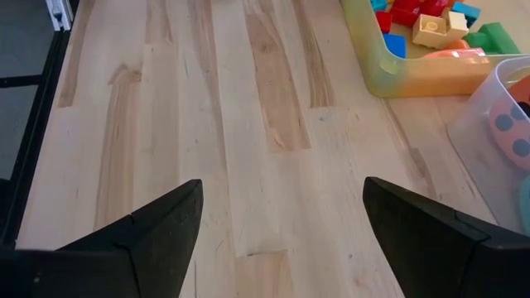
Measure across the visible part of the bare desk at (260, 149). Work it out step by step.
Physical size ≈ 42.6 cm
Opposite edges: (41, 149), (453, 149)
Size in the image = 453 − 41 = 412 px
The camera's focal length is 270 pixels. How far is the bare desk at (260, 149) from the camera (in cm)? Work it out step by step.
Depth = focal length × physical size / size in the image = 270 × 42.6 / 412 = 27.9 cm
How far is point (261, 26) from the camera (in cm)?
36.2
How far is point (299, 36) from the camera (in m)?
0.35
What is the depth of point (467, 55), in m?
0.28
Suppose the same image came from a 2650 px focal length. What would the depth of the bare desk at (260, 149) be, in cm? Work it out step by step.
Depth = focal length × physical size / size in the image = 2650 × 42.6 / 412 = 274.0 cm
